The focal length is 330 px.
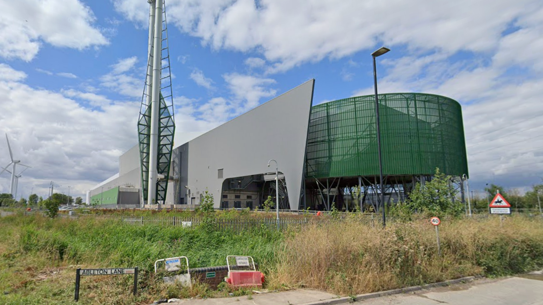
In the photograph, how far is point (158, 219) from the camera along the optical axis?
60.3ft

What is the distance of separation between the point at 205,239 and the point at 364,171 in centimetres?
3678

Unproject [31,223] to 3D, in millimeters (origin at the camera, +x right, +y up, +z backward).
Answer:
(-14598, -4300, -20366)

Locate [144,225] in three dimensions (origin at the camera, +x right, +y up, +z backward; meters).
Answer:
(-5.69, -3.29, -14.97)

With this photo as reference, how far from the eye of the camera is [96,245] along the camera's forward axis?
11099mm

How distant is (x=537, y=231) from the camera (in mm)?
12903

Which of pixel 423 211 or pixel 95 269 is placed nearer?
pixel 95 269

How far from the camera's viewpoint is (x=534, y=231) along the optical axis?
1271 cm

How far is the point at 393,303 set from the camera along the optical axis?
7.70m

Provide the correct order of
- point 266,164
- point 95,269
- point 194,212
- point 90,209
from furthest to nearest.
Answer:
point 266,164, point 90,209, point 194,212, point 95,269

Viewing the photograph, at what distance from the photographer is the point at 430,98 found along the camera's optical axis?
4689cm

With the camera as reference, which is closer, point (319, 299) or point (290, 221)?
point (319, 299)

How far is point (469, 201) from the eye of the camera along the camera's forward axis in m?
25.5

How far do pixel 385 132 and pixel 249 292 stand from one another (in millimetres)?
42146

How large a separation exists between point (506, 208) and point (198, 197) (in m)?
55.3

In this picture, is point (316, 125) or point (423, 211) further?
point (316, 125)

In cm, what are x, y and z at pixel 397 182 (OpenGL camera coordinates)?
(1988, -480, -5287)

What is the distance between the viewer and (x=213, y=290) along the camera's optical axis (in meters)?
8.29

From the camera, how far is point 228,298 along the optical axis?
25.0 feet

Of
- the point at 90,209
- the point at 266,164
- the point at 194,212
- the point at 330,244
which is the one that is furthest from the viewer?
the point at 266,164

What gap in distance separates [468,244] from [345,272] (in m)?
5.19

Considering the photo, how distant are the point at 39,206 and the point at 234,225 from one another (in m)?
51.5

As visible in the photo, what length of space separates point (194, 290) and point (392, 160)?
4244 centimetres
